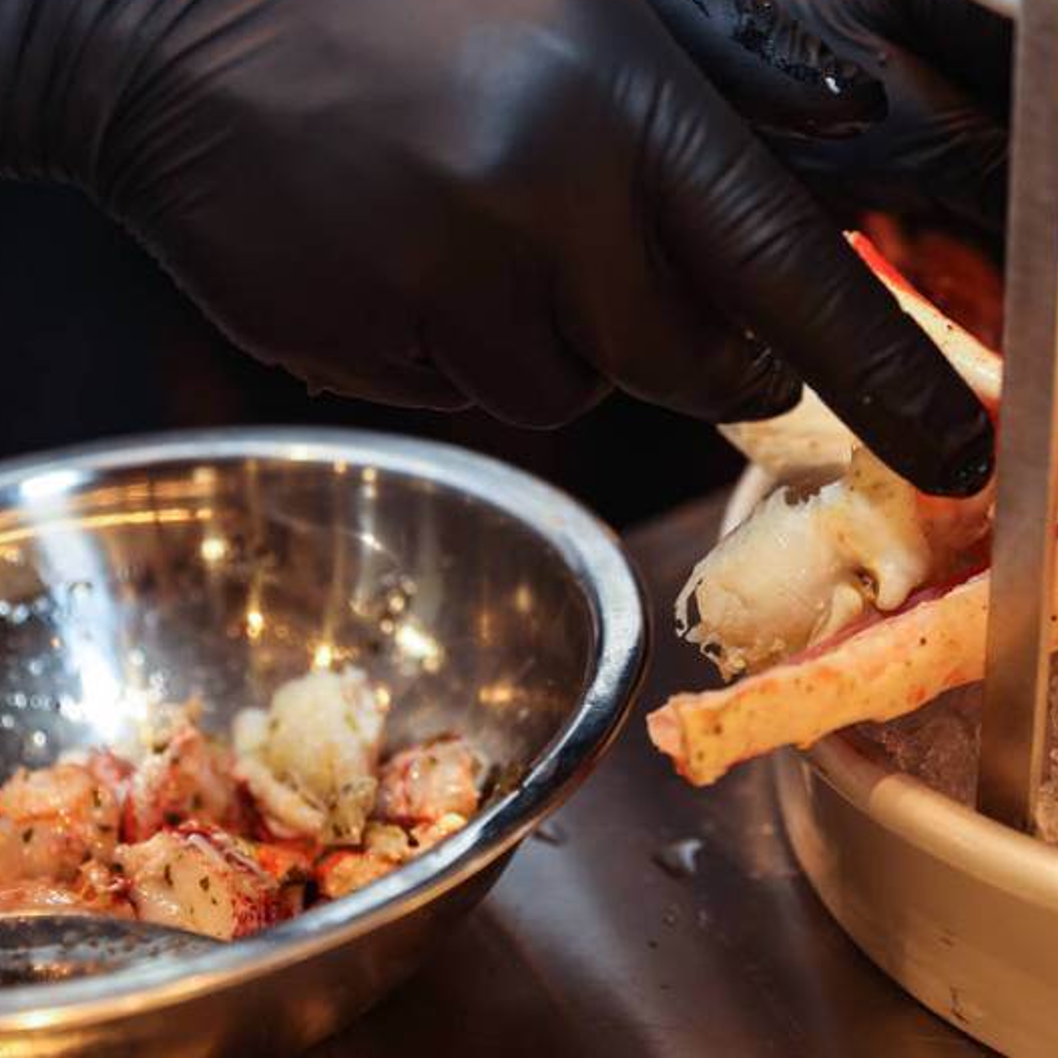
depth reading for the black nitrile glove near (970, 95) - 0.636 m
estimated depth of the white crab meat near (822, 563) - 0.536 m
